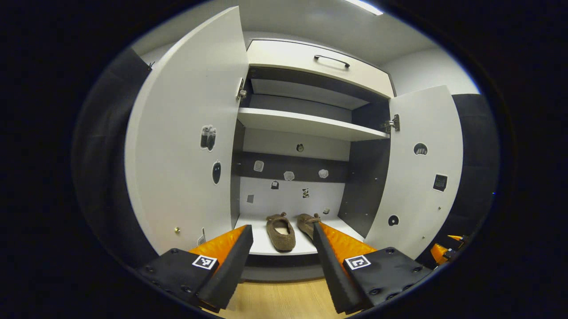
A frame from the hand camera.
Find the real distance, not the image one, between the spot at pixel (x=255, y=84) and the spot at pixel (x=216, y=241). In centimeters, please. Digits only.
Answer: 54.4
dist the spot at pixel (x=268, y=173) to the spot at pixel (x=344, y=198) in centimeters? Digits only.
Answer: 38.7
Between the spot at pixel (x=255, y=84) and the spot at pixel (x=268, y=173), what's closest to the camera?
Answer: spot at pixel (x=255, y=84)
